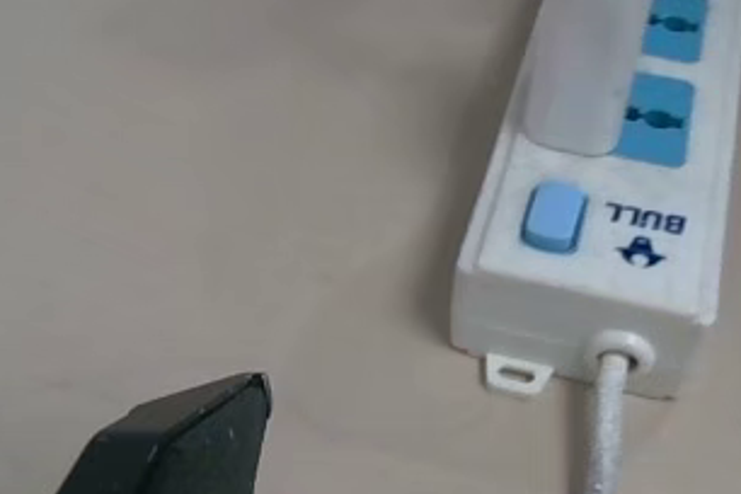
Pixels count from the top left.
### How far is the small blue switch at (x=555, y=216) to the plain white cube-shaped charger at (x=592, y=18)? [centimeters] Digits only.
4.2

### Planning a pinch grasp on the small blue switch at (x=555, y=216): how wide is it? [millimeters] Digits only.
13

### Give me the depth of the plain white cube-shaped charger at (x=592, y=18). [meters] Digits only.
0.196

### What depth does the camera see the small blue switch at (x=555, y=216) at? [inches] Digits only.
8.2

